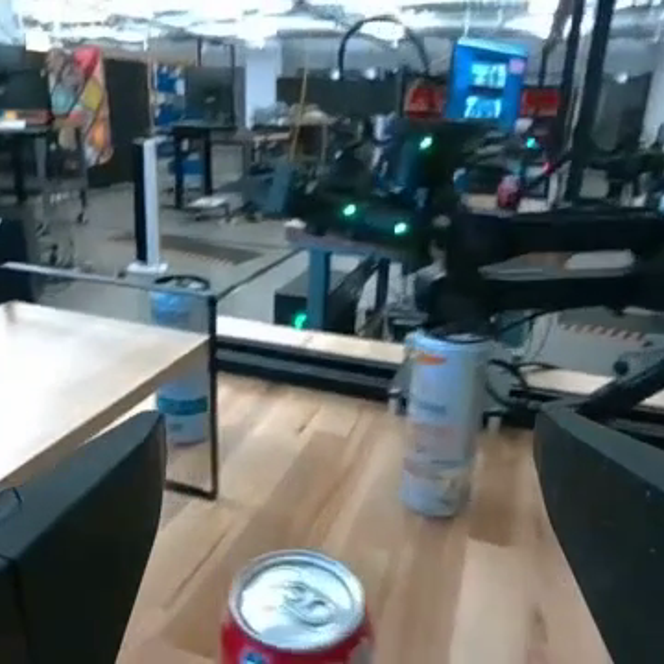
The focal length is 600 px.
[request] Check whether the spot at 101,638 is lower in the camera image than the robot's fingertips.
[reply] Yes.
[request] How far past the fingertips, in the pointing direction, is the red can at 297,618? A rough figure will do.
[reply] 3 inches ahead.
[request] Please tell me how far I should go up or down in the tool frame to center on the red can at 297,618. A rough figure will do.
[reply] Move 5 inches down.
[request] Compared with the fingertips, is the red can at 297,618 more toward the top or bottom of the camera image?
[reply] The red can at 297,618 is closer to the bottom edge than the fingertips.
